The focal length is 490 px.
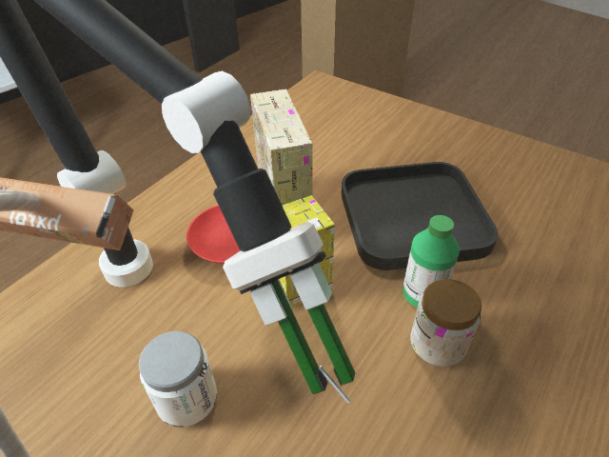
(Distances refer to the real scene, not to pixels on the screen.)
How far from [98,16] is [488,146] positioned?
2.541 ft

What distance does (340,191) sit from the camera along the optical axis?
0.884 m

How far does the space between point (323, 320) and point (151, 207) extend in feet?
1.666

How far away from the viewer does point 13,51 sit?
1.721 ft

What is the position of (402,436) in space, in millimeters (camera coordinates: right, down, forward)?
(115, 245, 571)

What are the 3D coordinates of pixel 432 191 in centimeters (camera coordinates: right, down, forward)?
(23.1, -6.6, 87.6)

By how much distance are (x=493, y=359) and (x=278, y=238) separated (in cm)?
37.4

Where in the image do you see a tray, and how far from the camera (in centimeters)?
[408, 209], 84.3 centimeters

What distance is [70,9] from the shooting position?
1.451 ft

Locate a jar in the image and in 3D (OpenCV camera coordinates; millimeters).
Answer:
[445,322], at (166, 110, 569)

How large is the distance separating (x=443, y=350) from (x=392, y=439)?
0.123 m

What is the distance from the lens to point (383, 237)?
0.797m

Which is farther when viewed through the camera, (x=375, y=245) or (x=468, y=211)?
(x=468, y=211)

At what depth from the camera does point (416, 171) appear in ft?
2.963

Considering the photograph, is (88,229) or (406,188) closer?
(88,229)

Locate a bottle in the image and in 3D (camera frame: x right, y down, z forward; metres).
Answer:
[430,258], at (0.164, 0.039, 0.629)

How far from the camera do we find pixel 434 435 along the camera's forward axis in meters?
0.571

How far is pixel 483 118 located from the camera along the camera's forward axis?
251.6 cm

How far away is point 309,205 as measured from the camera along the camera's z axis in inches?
25.60

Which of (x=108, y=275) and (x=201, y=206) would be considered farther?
(x=201, y=206)
